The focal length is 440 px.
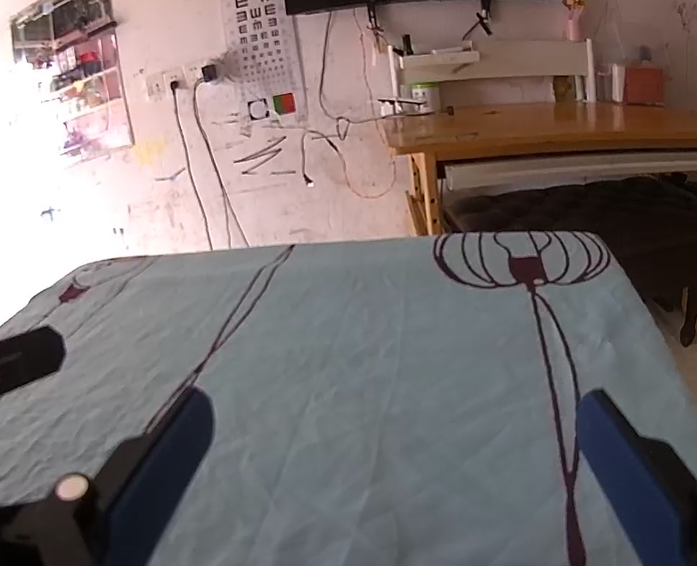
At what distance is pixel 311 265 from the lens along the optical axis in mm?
366

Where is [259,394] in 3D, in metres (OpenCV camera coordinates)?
(-0.049, 0.060, 0.232)

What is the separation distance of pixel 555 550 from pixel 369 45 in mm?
1522

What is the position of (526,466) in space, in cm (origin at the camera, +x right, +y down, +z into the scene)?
(7.0, 7.4, 15.7)

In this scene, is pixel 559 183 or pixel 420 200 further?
pixel 420 200

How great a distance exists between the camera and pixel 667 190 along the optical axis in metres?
1.118

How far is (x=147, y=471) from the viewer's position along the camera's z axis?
77 mm

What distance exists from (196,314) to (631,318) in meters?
0.302

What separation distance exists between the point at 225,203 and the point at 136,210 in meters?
0.411

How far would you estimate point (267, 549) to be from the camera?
143mm

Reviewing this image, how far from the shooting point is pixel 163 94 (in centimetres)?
146.8

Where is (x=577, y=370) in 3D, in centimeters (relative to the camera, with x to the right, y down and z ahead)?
(11.4, 4.5, 19.9)

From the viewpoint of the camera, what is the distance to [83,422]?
22.3cm

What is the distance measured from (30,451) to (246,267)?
239 mm

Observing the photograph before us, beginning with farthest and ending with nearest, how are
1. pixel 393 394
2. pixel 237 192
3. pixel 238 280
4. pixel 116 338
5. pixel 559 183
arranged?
1. pixel 237 192
2. pixel 559 183
3. pixel 238 280
4. pixel 116 338
5. pixel 393 394

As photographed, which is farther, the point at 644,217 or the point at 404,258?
the point at 644,217

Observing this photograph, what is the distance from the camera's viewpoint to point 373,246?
0.379m

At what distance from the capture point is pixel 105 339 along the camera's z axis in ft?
1.034

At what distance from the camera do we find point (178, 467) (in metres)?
0.090

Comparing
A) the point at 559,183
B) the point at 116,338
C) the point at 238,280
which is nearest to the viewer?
the point at 116,338

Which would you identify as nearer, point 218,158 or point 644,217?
point 644,217

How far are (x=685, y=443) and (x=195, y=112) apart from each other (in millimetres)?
1682

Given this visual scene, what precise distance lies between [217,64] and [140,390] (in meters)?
1.480
